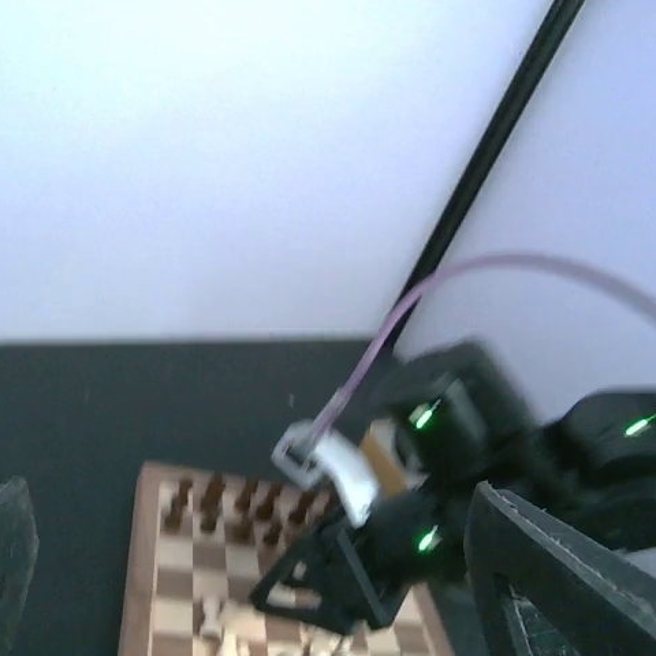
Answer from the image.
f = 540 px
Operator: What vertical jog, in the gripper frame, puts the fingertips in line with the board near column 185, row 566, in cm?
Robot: down by 30.7cm
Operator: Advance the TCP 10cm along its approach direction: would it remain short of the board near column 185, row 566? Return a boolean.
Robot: true
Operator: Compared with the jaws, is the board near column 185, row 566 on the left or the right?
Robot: left
